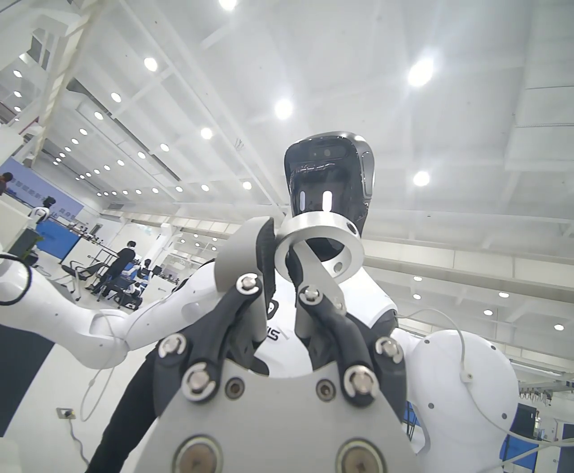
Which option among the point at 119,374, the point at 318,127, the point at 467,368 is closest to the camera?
the point at 467,368

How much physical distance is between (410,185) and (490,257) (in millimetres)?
3107

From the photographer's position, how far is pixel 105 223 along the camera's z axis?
7571 mm

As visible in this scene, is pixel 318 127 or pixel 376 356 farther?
pixel 318 127

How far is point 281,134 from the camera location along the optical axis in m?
5.355

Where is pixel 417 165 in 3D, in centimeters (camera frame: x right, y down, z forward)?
(322.1, -173.3, 488.8)

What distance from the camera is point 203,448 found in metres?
0.047

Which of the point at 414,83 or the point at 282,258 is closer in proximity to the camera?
the point at 282,258

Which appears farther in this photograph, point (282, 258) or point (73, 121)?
point (73, 121)

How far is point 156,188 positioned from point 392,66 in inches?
339.85

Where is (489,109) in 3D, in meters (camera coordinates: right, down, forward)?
(3.838, -2.377, 3.570)

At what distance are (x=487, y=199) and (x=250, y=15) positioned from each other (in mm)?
6465

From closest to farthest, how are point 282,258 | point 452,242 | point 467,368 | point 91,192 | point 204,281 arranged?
point 282,258 → point 467,368 → point 204,281 → point 452,242 → point 91,192

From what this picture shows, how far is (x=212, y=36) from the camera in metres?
3.925

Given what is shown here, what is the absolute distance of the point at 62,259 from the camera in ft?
13.693

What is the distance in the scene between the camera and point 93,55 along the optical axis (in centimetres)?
473.1

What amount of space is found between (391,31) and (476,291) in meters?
6.849

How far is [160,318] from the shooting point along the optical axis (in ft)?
1.592

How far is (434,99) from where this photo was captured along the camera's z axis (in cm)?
377.1

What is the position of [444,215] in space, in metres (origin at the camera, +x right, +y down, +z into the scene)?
(4.459, -0.650, 5.637)

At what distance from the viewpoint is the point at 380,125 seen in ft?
14.667

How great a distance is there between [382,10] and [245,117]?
131.16 inches

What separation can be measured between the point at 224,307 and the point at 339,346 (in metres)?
0.043
